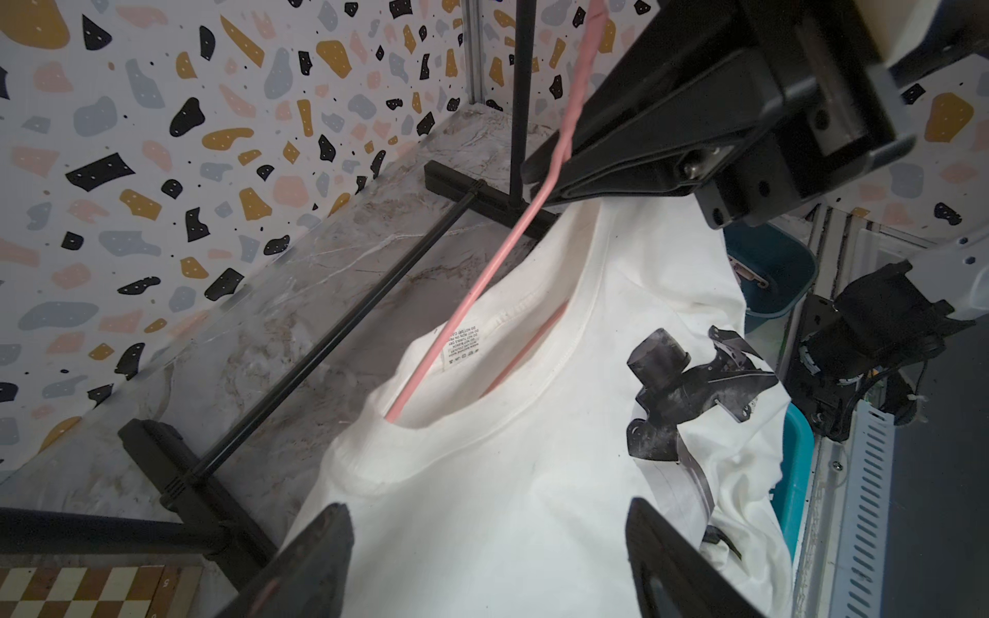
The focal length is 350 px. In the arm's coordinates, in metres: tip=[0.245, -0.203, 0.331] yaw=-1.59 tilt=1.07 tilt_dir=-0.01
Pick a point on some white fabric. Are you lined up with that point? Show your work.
White fabric: pixel (486, 492)
Where the gripper would land if it went straight down: (492, 540)
Offset right in the picture ~ -0.003 m
Offset up in the picture ~ 0.016 m
Picture right, in the arm's axes = (cos(yaw), sin(yaw)) = (cos(-1.59), sin(-1.59)) = (-0.019, -1.000)
Picture up, in the arm's axes = (-sin(yaw), cos(yaw)) = (1.000, -0.019)
Move = offset right * picture right + offset up * picture up = -0.003 * (-0.019, -1.000) + 0.016 * (1.000, -0.019) = (0.016, 0.003) m
New position = tip + move = (0.245, -0.203) + (0.016, 0.003) = (0.261, -0.200) m
Distance to move = sqrt(0.016**2 + 0.003**2) = 0.016 m
Lined up (within 0.02 m)? 0.016 < 0.02, so yes
